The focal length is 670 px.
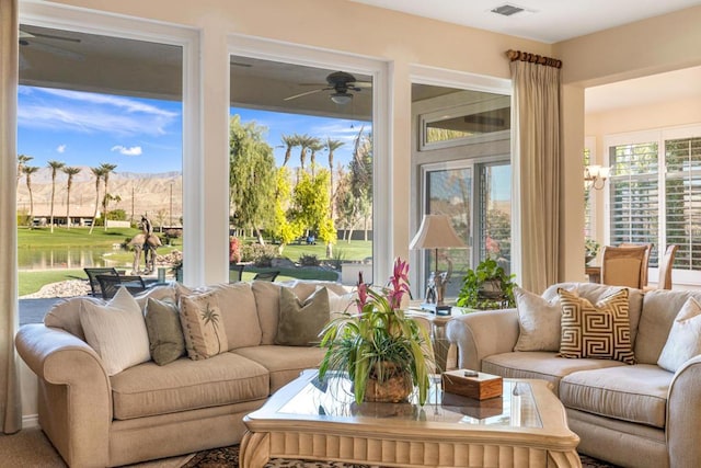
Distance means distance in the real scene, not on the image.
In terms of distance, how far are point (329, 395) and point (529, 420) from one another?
83 cm

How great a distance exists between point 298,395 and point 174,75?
2.66 m

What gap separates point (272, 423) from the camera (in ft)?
8.13

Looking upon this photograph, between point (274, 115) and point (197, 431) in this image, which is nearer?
point (197, 431)

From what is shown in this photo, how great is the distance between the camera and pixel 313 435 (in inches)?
97.5

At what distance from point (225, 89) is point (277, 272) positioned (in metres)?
1.37

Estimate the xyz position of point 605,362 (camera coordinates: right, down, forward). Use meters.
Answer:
(1.45, 0.73, 3.80)

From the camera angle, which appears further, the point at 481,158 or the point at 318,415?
the point at 481,158

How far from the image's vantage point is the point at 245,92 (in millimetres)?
4809

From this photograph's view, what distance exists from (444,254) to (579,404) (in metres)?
2.47

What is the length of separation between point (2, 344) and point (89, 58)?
6.06ft

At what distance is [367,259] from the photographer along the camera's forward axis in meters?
5.34

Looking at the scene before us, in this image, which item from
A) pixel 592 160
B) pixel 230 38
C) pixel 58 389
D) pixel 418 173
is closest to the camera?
pixel 58 389

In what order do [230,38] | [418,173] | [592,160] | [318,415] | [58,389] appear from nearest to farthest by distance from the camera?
1. [318,415]
2. [58,389]
3. [230,38]
4. [418,173]
5. [592,160]

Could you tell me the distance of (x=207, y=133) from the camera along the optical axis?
454 cm

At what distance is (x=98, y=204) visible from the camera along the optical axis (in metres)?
4.37

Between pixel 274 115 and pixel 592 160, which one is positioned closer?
pixel 274 115

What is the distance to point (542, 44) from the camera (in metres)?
6.16

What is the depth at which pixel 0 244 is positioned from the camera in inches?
149

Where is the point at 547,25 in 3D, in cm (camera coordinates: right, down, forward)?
(166, -176, 564)

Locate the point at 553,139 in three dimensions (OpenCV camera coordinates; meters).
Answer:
(1.86, -0.86, 6.11)

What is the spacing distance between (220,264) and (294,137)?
3.69ft

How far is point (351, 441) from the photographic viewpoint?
2.46 m
